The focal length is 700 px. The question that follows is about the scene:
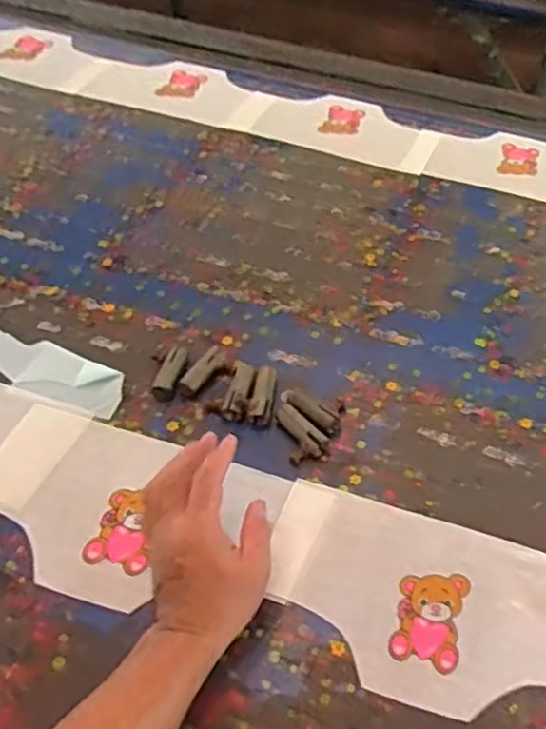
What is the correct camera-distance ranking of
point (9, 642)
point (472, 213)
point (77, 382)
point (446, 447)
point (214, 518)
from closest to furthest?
point (214, 518) → point (9, 642) → point (446, 447) → point (77, 382) → point (472, 213)

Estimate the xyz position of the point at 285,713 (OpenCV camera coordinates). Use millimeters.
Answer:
(15, 281, 573)

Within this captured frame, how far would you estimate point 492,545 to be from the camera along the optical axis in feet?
2.128

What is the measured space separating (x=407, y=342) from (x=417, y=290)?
0.283 feet

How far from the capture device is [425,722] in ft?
1.821

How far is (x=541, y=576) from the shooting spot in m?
0.619

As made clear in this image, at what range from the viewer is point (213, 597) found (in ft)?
1.822

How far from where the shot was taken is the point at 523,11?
159.9cm

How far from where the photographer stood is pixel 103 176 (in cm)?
105.7

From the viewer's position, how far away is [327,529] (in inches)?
26.82

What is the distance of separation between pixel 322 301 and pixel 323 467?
0.236m

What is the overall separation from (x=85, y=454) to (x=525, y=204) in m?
0.672

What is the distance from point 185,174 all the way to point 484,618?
2.436ft

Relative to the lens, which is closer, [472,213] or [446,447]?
[446,447]

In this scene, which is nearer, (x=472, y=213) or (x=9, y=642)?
(x=9, y=642)

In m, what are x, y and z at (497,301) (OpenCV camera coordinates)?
(0.286, -0.080, 0.846)

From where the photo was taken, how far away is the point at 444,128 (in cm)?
110.8

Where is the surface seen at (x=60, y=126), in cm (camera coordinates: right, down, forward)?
(-29.7, -35.2, 113.2)

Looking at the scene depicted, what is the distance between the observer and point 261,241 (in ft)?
3.121

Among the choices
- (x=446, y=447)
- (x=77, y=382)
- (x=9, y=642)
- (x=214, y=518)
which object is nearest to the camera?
(x=214, y=518)

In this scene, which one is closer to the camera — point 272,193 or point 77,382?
point 77,382

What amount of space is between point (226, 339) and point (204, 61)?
0.665 meters

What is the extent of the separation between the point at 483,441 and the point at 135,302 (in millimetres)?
447
